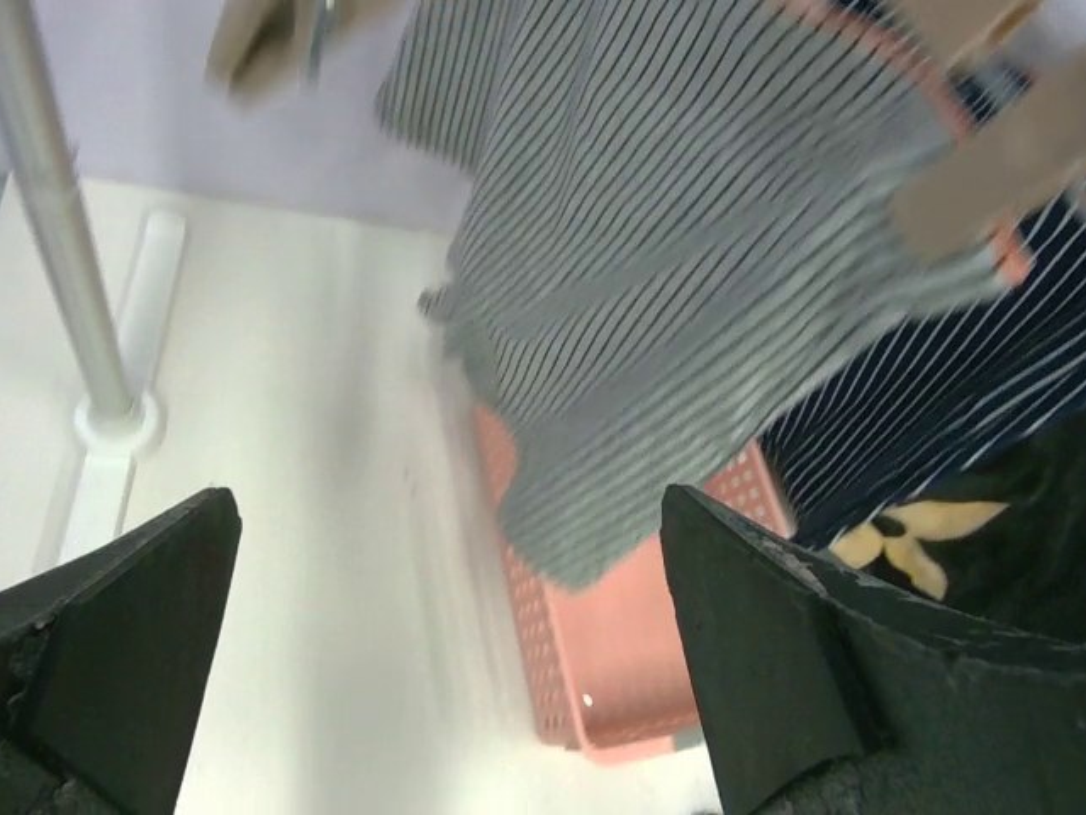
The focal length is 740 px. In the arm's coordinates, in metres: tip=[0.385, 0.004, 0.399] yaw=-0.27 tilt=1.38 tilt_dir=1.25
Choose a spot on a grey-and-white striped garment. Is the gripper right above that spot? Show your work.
Grey-and-white striped garment: pixel (688, 140)
Going straight down, the gripper lands at: (297, 710)
Offset right in the image: about 0.093 m
Offset up in the image: about 0.151 m
Image right, in the arm's axes = (cos(yaw), sin(yaw)) = (cos(-0.27), sin(-0.27)) = (0.964, -0.267)
Image up, in the arm's axes = (-sin(yaw), cos(yaw)) = (0.267, 0.964)
Move = offset right * image right + offset up * image up = 0.093 * (0.964, -0.267) + 0.151 * (0.267, 0.964) = (0.130, 0.121) m
Target = tip + move = (0.385, 0.004) + (0.130, 0.121) = (0.515, 0.125) m
Distance to move = sqrt(0.130^2 + 0.121^2) = 0.178 m
Lined up (within 0.02 m)? 0.178 >= 0.02, so no
